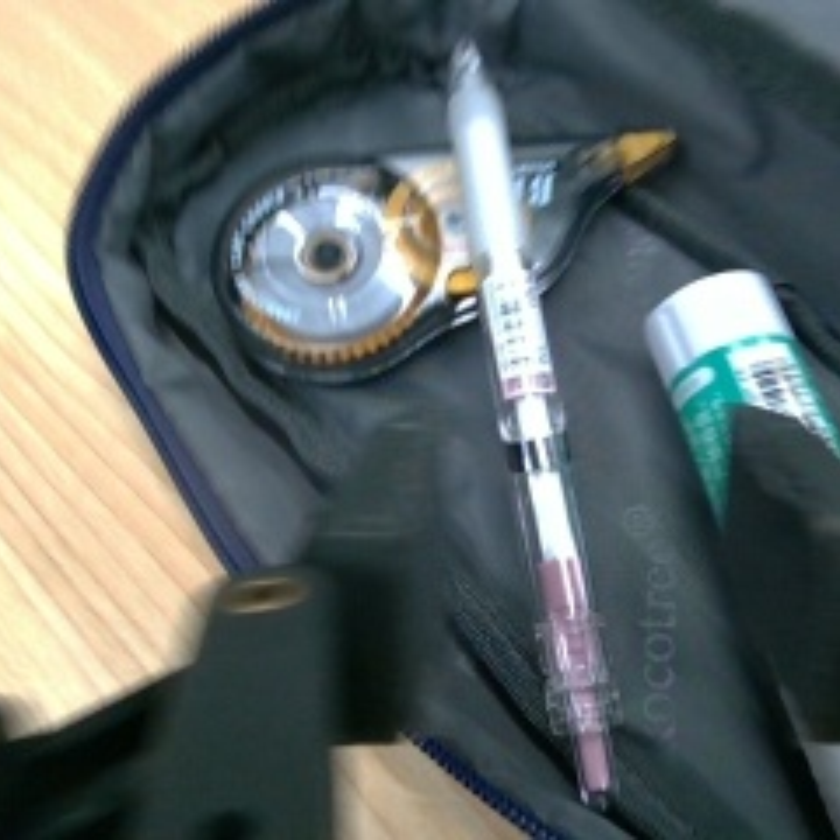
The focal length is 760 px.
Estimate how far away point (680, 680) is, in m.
0.132
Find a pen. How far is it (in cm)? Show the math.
Pixel: (523, 376)
Edge pixels: (503, 430), (562, 420)
Size in pixels = sqrt((562 - 503)^2 + (430 - 420)^2) = 60 px
Physical size: about 1.1 cm
Depth = focal length * physical size / size in pixels = 760 * 1.1 / 60 = 13.9 cm
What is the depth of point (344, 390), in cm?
15.9
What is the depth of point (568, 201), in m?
0.161
